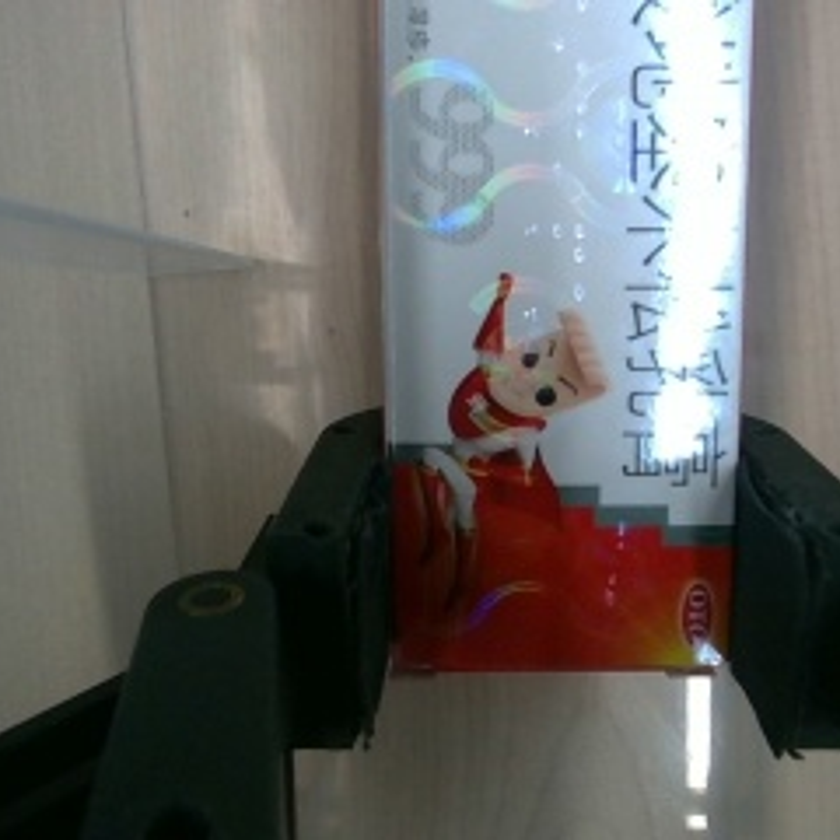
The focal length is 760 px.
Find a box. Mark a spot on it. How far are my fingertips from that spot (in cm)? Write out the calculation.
Where the fingertips would meet: at (541, 478), depth ≈ 11.2 cm
Box: at (568, 103), depth ≈ 7.9 cm
Forward = object depth − fingertip depth = 7.9 − 11.2 = -3.3 cm
Right of the fingertips ≈ 0.0 cm
Down from the fingertips ≈ -4.1 cm
Straight-line distance = √(forward² + right² + down²) = √((-3.3)² + 0.0² + (-4.1)²) = 5.3 cm
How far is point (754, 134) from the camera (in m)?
0.10
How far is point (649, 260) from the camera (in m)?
0.08
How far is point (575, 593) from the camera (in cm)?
8.7
